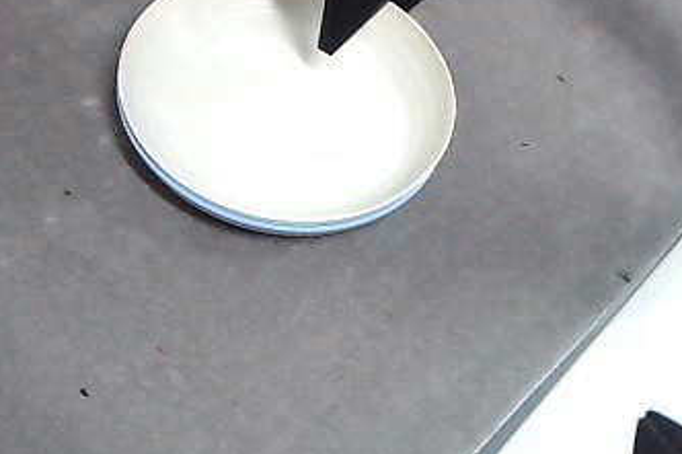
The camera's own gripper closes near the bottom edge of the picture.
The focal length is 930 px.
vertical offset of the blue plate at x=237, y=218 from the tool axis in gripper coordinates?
You'd move 10.8 cm down.
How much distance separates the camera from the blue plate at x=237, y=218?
It's about 51.0 cm away.
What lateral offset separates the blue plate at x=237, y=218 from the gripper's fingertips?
Best guess: 3.2 cm to the left.
